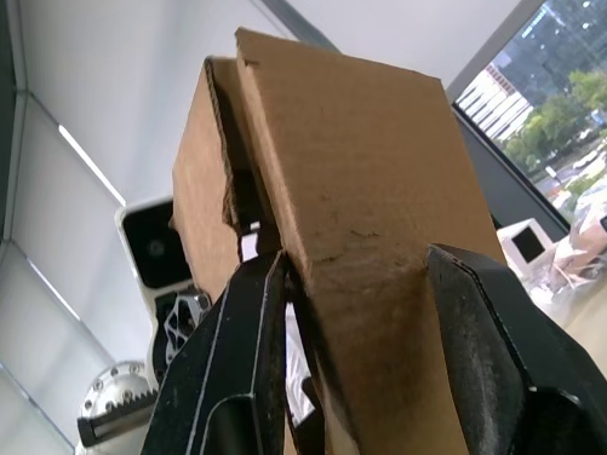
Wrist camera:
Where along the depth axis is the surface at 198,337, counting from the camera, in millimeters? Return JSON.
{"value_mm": 70}

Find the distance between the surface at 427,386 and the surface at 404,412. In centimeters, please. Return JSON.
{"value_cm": 0.8}

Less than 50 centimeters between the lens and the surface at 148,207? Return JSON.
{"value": true}

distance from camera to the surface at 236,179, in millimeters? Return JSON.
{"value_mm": 107}

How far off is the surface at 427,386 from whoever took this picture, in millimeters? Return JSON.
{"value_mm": 95}

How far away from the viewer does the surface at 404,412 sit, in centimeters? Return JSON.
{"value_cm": 9.1}

